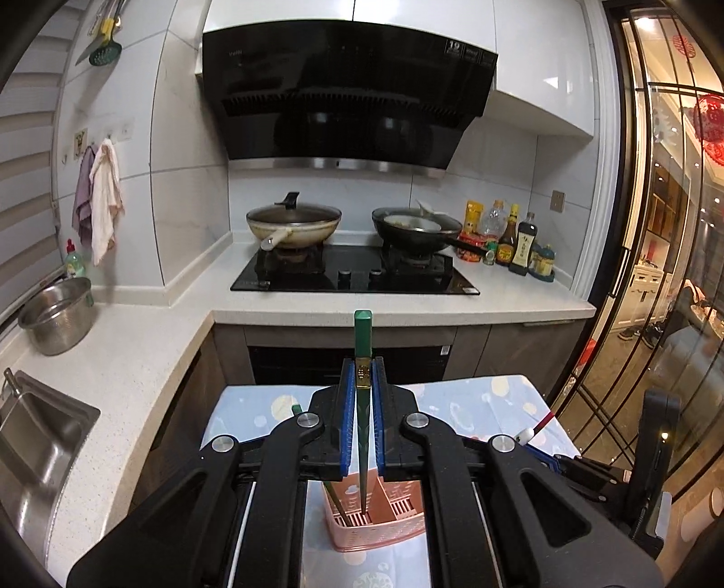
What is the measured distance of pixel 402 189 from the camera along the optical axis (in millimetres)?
1143

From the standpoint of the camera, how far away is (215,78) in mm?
564

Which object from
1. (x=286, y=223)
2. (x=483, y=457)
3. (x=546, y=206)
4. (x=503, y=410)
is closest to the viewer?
(x=483, y=457)

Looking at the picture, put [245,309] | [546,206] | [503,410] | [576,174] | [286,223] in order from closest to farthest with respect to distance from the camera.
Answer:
[503,410] → [245,309] → [286,223] → [576,174] → [546,206]

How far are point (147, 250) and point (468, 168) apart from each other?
127.4cm

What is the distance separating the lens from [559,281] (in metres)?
1.024

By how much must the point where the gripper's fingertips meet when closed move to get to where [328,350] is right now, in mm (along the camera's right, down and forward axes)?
(-93, 122, 619)

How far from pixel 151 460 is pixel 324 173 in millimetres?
1118

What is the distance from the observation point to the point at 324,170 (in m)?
1.072

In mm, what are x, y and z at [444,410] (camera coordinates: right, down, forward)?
(159, 227, 492)

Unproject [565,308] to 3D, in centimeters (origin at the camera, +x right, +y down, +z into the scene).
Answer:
(72.7, 5.3, 80.4)

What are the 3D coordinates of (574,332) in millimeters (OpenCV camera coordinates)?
(844, 155, 868)

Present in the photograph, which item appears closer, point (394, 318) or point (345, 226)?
point (394, 318)

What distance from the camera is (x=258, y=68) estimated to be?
1.870 ft

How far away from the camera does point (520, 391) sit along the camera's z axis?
53.8 cm

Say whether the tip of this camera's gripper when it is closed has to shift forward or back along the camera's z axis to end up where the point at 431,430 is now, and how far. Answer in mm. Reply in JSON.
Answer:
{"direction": "back", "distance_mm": 60}

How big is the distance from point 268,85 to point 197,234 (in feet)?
1.749

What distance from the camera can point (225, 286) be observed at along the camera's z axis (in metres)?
0.761

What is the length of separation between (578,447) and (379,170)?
1549 mm

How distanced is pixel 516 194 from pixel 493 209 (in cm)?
21.4

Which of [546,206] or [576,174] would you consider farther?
[546,206]

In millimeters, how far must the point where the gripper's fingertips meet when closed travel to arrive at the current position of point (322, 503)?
324

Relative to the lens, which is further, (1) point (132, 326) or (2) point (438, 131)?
(2) point (438, 131)

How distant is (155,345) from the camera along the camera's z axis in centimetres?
48.3

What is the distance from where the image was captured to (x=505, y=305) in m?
0.787

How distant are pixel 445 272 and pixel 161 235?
89.6 cm

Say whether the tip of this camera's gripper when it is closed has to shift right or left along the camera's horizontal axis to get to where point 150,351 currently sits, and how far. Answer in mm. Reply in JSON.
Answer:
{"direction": "left", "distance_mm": 457}
